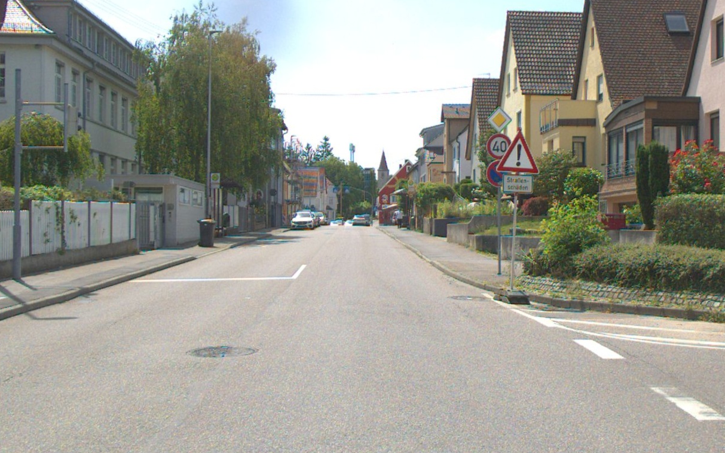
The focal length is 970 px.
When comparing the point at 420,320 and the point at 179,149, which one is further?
the point at 179,149

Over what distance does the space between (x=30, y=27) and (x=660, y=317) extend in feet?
114

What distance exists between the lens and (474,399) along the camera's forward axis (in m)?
7.81

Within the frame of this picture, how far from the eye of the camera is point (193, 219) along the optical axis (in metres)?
44.7

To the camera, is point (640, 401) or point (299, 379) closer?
point (640, 401)

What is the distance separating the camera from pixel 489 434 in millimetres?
6660

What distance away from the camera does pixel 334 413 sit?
7.23 meters

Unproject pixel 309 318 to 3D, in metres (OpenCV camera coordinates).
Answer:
(-0.73, 1.22, 13.56)

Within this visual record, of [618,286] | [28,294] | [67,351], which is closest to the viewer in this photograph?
[67,351]

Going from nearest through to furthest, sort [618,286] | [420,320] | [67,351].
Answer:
[67,351] < [420,320] < [618,286]

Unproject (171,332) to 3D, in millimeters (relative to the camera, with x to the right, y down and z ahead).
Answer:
(-2379, 1266, 12295)

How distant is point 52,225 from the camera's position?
24.3m

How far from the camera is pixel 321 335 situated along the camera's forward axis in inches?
458

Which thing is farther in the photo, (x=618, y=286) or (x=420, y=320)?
(x=618, y=286)

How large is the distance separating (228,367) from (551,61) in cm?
5193

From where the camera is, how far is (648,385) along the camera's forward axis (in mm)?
8417

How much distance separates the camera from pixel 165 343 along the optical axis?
11190 millimetres

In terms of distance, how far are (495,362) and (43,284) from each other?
12360 millimetres

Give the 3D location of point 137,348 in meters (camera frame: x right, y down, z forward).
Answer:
(-2.48, 1.29, 10.90)

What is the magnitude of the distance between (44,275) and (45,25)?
26.6 metres

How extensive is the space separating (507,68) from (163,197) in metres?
30.1

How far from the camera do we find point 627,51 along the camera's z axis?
43.2 metres

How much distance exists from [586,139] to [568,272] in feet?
92.7
